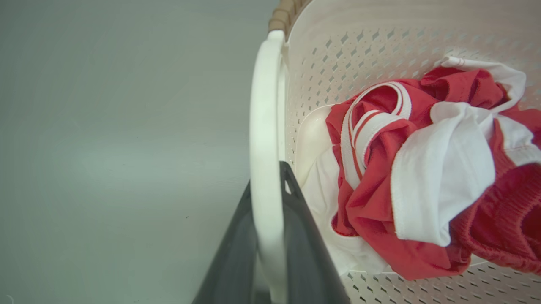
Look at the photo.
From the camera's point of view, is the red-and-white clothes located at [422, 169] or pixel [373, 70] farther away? pixel [373, 70]
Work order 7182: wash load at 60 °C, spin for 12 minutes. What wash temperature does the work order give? The work order gives a wash temperature of 60 °C.
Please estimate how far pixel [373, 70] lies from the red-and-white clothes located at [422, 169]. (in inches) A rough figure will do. 4 inches
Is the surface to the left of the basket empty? Yes, nothing is lying on the surface to the left.
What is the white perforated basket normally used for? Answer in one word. Storage
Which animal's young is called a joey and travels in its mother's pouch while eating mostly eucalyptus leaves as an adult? That animal is the koala.
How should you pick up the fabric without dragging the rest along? I should pinch a loose fold on top and lift slowly so that any tangled pieces can slip free.
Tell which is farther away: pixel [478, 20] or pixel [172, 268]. pixel [172, 268]
